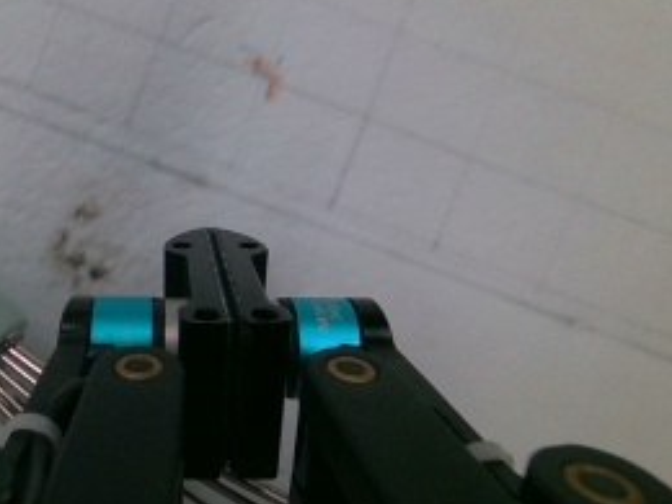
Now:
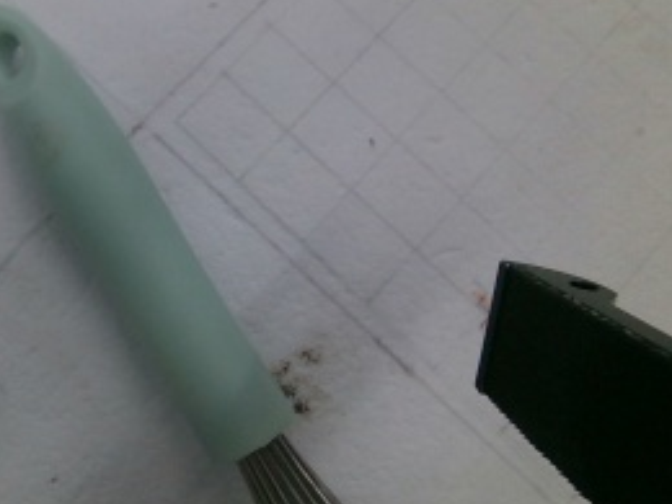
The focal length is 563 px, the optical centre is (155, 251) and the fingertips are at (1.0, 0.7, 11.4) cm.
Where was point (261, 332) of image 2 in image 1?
[23, 209]
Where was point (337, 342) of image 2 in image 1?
[110, 184]
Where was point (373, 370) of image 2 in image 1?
[162, 199]
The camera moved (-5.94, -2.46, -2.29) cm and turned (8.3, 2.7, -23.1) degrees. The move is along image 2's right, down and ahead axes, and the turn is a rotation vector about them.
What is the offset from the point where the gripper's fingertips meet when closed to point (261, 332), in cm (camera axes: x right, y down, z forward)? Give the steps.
Match in image 1: (23, 209)
Lens distortion: small
Corrected for the turn = (23, 209) rotated by (-8.3, -2.7, 23.1) degrees = (7, 234)
Parallax in x = 7 - 261 = -254 px
Pixels from centre = 7 - 155 = -148 px
Depth = (focal length * move right - pixels from centre * move ahead) / parallax = (563 * (-5.94) - (-148) * (-2.29)) / (-254) = (-3344.22 - 338.92) / (-254) = -3683.14 / (-254) = 14.5 cm
Right of the camera = (x - centre x) * depth / focal length = (261 - 155) * 14.5 / 563 = 2.7 cm
Down from the camera = (y - centre y) * depth / focal length = (332 - 251) * 14.5 / 563 = 2.1 cm
From the fingertips = (right, down, depth) - fingertips = (2.7, 2.1, 14.5) - (1.0, 0.7, 11.4) = (1.7, 1.4, 3.1) cm
Between the fingers? no
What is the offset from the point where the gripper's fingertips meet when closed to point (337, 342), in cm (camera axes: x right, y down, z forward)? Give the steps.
Match in image 1: (110, 184)
Lens distortion: small
Corrected for the turn = (110, 184) rotated by (-8.3, -2.7, 23.1) degrees = (98, 246)
Parallax in x = 98 - 337 = -239 px
Pixels from centre = 98 - 155 = -57 px
Depth = (focal length * move right - pixels from centre * move ahead) / parallax = (563 * (-5.94) - (-57) * (-2.29)) / (-239) = (-3344.22 - 130.53) / (-239) = -3474.75 / (-239) = 14.5 cm
Right of the camera = (x - centre x) * depth / focal length = (337 - 155) * 14.5 / 563 = 4.7 cm
Down from the camera = (y - centre y) * depth / focal length = (342 - 251) * 14.5 / 563 = 2.3 cm
From the fingertips = (right, down, depth) - fingertips = (4.7, 2.3, 14.5) - (1.0, 0.7, 11.4) = (3.7, 1.6, 3.1) cm
Between the fingers? no
